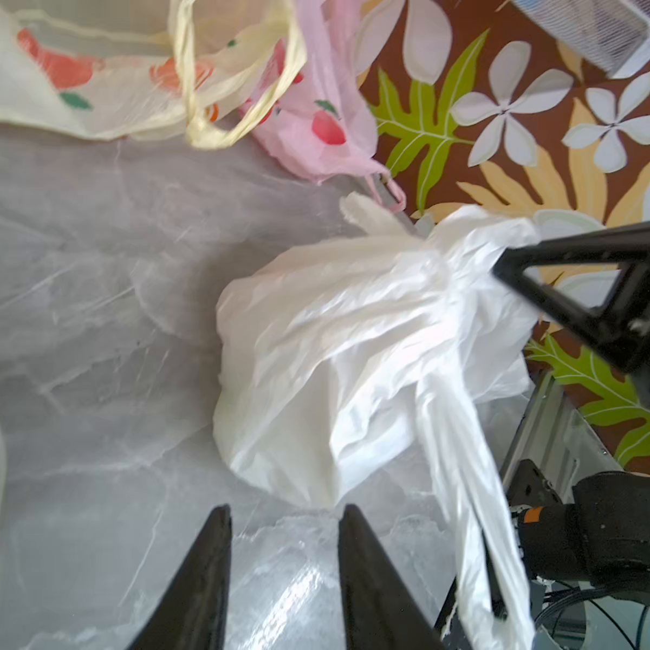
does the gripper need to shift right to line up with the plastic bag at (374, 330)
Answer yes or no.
Yes

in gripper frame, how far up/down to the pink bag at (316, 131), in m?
Up by 0.081 metres

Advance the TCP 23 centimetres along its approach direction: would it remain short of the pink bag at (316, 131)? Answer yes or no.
Yes

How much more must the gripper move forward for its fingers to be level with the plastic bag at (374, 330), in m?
0.103 metres

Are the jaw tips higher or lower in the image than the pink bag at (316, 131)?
Lower

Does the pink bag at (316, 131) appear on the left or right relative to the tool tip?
Right

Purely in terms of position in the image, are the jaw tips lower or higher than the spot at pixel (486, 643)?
Higher

